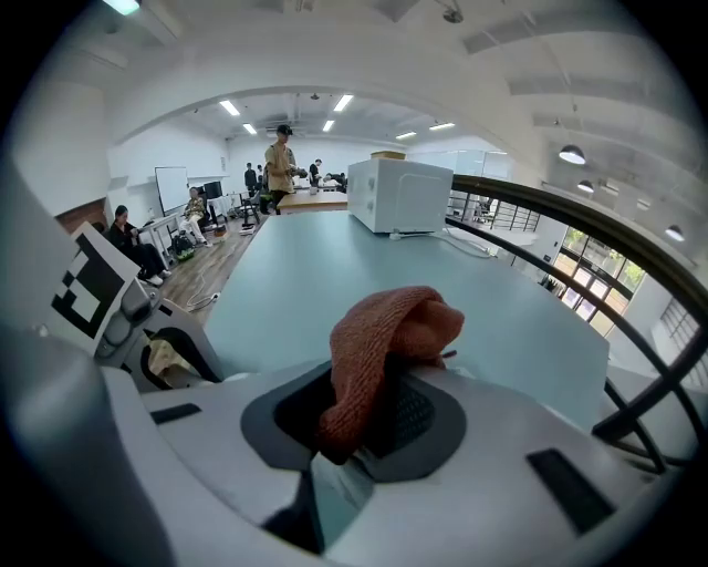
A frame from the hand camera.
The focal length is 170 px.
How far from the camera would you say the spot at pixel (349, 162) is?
Roughly 204.7 in from the viewpoint.
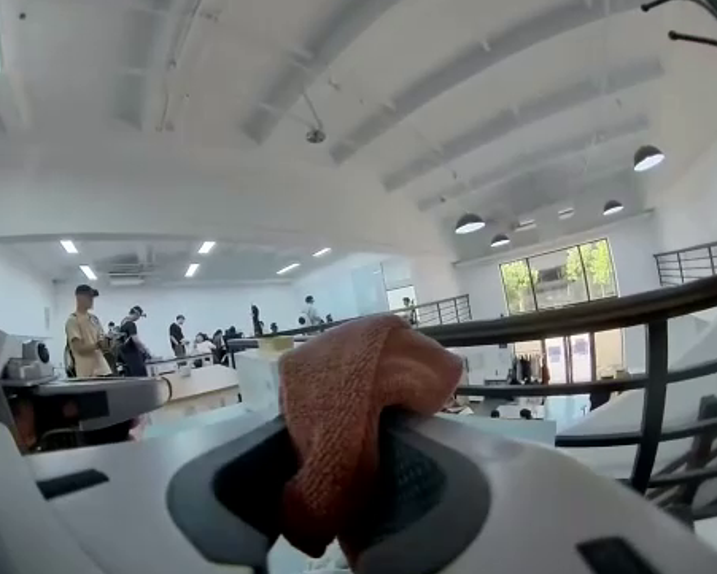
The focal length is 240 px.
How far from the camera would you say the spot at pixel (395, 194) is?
Roughly 206.0 in from the viewpoint.
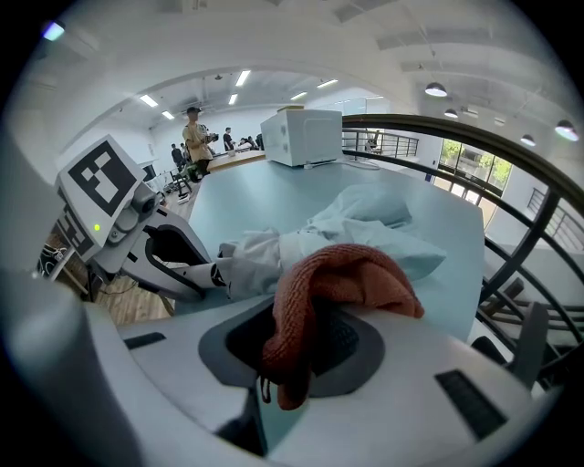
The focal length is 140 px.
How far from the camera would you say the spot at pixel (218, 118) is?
Roughly 159.5 in from the viewpoint.
